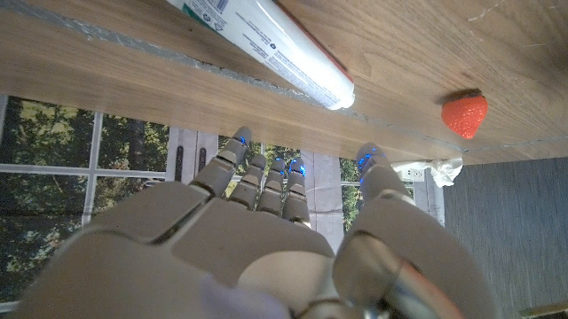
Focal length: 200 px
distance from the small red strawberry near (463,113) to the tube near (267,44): 23.7 centimeters.
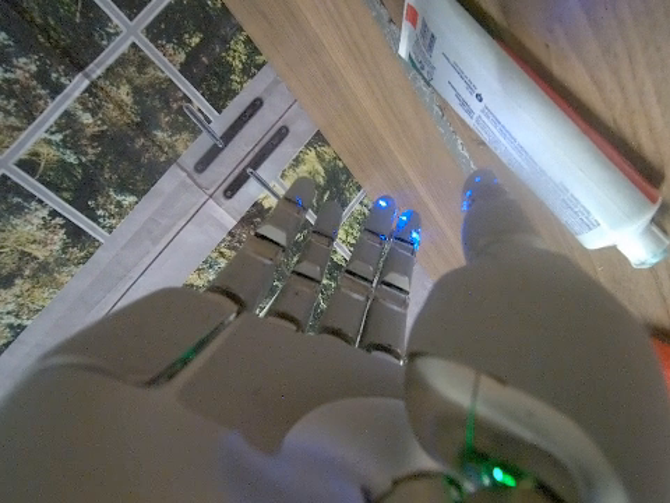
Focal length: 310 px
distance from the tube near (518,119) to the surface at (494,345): 14.5 centimeters.
